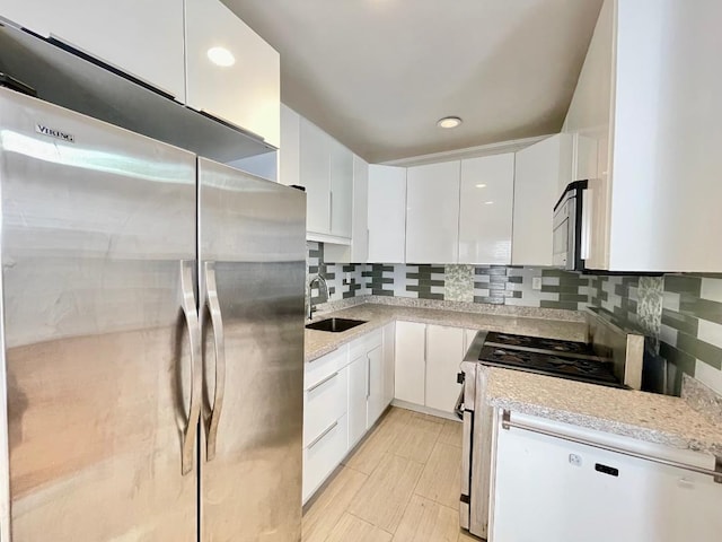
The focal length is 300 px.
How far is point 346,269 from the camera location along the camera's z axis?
295 centimetres

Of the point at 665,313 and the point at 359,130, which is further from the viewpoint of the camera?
the point at 359,130

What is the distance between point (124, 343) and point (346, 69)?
1.58 metres

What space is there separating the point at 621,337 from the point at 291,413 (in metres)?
1.38

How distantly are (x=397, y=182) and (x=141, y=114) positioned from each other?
6.56 feet

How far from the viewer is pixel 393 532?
1.49m

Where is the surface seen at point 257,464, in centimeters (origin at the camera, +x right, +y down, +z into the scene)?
(-36, 68, 106)

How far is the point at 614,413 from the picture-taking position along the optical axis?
0.93 metres

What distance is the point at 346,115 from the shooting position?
2086 mm

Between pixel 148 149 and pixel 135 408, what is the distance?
0.61m

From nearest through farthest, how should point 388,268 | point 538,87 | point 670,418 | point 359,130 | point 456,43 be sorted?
point 670,418, point 456,43, point 538,87, point 359,130, point 388,268

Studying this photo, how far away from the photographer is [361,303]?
3172mm

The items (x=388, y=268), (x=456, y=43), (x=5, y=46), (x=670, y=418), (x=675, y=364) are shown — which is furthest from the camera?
(x=388, y=268)

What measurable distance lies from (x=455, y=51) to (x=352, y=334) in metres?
1.59

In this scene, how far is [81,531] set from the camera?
2.06ft

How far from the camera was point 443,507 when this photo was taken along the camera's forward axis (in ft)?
5.37

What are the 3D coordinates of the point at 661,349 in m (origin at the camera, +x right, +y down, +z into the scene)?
(1.22, 0.32, 1.22)

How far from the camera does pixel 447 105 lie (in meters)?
1.91

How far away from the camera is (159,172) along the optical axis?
28.9 inches

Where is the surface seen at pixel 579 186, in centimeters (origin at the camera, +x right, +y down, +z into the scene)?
(79, -30, 109)

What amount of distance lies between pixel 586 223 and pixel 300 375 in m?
1.21

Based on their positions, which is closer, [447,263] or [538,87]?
[538,87]

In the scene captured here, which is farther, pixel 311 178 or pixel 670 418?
pixel 311 178
